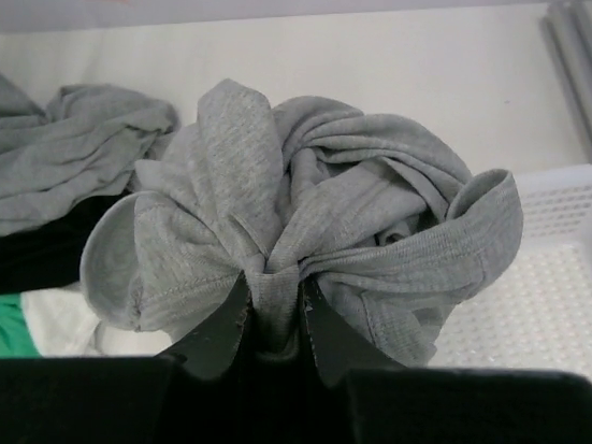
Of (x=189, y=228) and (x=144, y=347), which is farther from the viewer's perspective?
(x=144, y=347)

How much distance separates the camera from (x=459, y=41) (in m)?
0.607

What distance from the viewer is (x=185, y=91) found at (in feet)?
2.051

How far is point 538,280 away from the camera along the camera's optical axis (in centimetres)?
45.8

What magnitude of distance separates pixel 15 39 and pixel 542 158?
0.857 m

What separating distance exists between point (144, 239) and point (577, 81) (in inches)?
22.93

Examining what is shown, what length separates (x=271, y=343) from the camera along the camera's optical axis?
0.394 feet

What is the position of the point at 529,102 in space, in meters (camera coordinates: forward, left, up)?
(0.554, -0.307, 0.157)

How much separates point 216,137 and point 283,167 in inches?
1.00

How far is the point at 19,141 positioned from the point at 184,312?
0.472 m

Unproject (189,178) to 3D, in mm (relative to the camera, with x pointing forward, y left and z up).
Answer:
(153, 39, 16)

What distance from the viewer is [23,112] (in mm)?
522

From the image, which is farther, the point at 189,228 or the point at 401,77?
the point at 401,77

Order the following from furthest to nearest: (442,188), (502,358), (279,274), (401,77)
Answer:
(401,77), (502,358), (442,188), (279,274)

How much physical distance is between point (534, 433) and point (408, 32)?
67.9 centimetres

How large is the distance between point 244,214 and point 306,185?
0.024m

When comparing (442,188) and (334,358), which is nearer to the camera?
(334,358)

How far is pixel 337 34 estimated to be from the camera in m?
0.636

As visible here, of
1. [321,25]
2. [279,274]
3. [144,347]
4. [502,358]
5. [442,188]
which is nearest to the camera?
[279,274]

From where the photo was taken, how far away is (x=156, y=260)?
151 mm

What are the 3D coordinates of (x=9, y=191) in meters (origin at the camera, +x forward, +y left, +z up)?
(0.454, 0.317, 0.033)

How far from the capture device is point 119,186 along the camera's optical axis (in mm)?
532

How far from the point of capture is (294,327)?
0.121m
